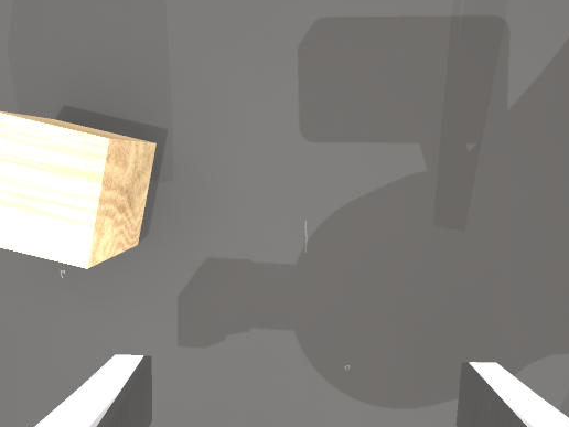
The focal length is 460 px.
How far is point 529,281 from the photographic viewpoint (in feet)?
0.544

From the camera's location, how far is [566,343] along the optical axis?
167 millimetres

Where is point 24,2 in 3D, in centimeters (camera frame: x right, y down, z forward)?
(-9.2, -7.5, 16.7)

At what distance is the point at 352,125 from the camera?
0.164m

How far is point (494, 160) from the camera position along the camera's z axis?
0.162 meters

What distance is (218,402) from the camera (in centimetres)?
18.0

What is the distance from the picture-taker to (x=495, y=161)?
162 mm

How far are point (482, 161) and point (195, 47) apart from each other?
0.108m

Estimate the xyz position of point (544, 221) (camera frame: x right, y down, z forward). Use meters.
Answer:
(0.092, 0.003, 0.163)

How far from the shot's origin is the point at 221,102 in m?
0.166

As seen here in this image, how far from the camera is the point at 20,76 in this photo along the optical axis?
0.560 feet

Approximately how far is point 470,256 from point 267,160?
0.266 ft

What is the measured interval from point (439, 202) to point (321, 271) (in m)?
0.049

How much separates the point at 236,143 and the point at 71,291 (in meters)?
0.086

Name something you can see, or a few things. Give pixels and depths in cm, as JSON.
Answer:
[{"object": "cube", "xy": [55, 188], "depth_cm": 13.4}]
